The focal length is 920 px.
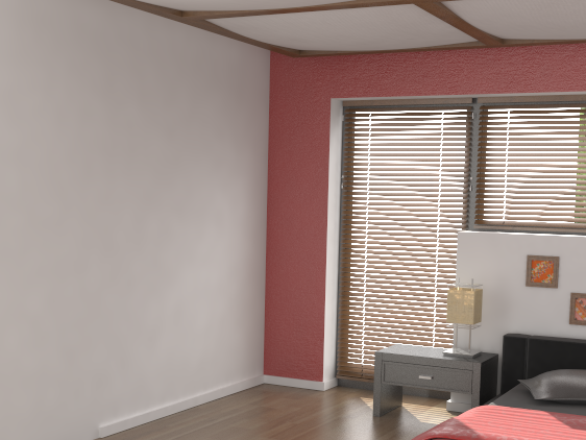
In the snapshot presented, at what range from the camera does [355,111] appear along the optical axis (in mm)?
6725

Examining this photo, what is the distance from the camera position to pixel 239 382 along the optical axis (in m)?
6.60

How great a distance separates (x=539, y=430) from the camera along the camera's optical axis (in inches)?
165

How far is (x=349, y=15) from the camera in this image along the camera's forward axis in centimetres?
495

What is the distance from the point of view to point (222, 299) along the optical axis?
636 cm

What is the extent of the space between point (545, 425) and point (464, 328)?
1806 millimetres

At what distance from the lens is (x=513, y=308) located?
5918 millimetres

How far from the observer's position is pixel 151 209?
562 cm

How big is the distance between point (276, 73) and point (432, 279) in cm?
188

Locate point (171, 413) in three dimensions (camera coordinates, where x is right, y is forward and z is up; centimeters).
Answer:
(-77, 582, -123)

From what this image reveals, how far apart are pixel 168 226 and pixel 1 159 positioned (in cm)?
143

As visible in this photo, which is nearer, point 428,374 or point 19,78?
point 19,78

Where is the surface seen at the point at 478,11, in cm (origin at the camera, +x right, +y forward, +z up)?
(95, 480, 106)

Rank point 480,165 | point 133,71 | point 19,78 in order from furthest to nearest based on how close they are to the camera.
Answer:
point 480,165 > point 133,71 > point 19,78

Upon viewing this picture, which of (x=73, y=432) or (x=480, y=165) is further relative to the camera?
(x=480, y=165)

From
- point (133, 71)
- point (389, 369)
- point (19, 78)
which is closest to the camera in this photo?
point (19, 78)

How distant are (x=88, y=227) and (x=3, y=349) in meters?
0.86

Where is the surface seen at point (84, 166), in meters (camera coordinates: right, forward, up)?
(-1.13, 5.08, 0.29)

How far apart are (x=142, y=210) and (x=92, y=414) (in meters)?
1.23

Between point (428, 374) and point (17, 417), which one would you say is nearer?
point (17, 417)

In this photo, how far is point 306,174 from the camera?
6.72 m

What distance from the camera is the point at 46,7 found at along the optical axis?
4796 millimetres

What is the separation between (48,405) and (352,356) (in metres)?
2.57
